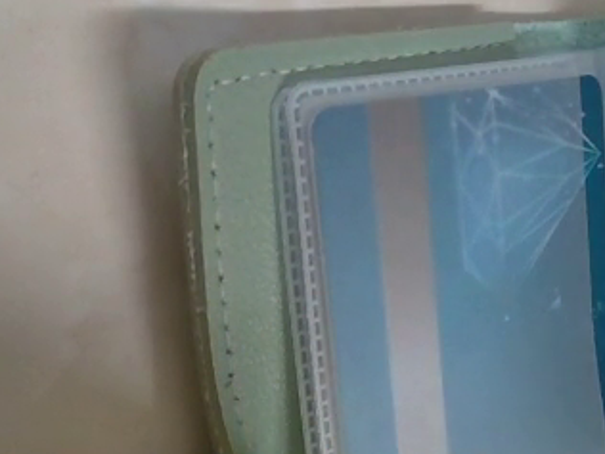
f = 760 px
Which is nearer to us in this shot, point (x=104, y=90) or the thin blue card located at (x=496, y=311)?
point (x=104, y=90)
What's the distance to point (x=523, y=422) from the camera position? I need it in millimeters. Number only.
112
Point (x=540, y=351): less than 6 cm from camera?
nope
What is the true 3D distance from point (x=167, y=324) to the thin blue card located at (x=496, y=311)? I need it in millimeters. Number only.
46
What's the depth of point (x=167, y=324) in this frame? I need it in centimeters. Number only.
8.9
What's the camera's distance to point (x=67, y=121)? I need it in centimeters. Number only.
8.1
